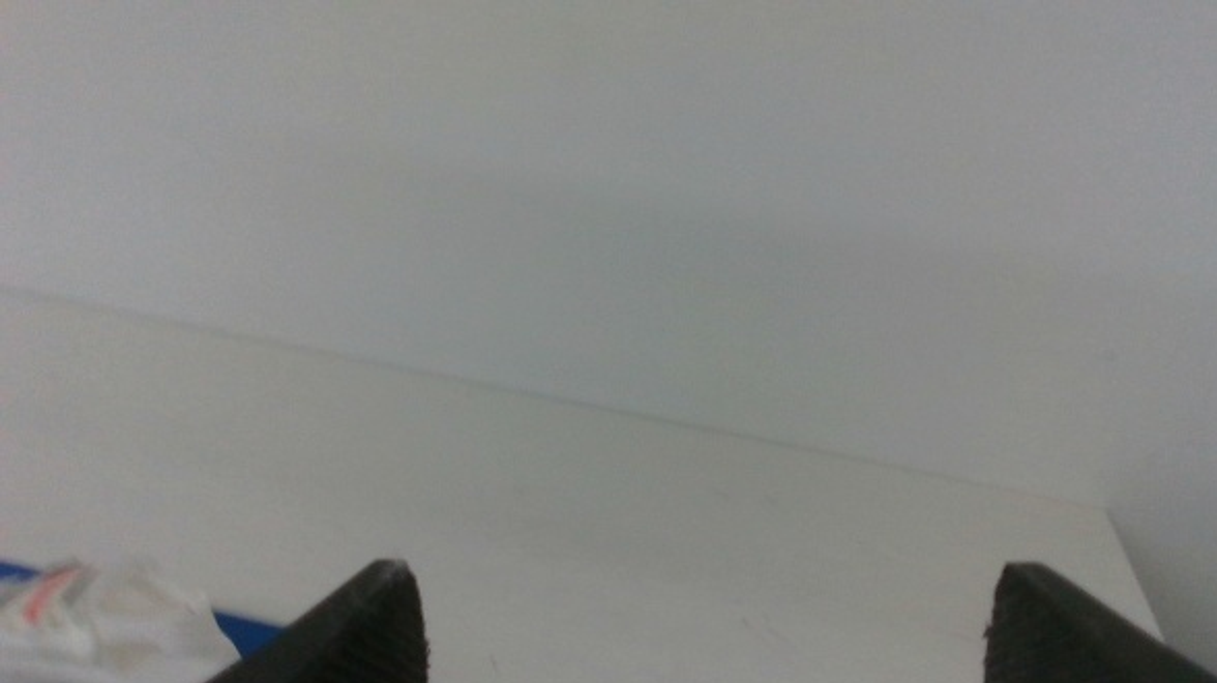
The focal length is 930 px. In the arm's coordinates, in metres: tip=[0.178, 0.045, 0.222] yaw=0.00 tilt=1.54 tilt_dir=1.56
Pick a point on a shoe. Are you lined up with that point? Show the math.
Shoe: at (85, 619)
Where the gripper would land if it went straight down: below the image
Gap right in the image: about -0.204 m
Gap up in the image: about 0.204 m
Image right, in the arm's axes = (cos(yaw), sin(yaw)) = (cos(0.00), sin(0.00)) = (1.000, 0.000)
Image up, in the arm's axes = (-sin(yaw), cos(yaw)) = (0.000, 1.000)
Move = gap right * image right + gap up * image up = -0.204 * (1.000, 0.000) + 0.204 * (0.000, 1.000) = (-0.204, 0.204) m
Target = tip + move = (0.178, 0.045) + (-0.204, 0.204) = (-0.026, 0.249) m
Length of the move = sqrt((-0.204)^2 + 0.204^2) = 0.288 m
Lined up (within 0.02 m)? 0.288 >= 0.02, so no
